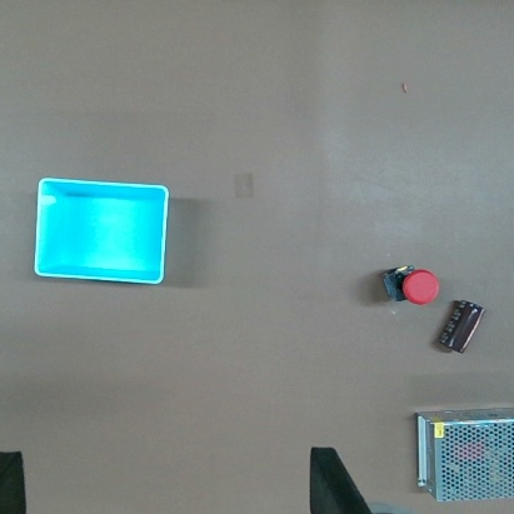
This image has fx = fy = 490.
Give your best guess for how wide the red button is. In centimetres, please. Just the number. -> 3.8
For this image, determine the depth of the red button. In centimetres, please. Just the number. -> 53.0
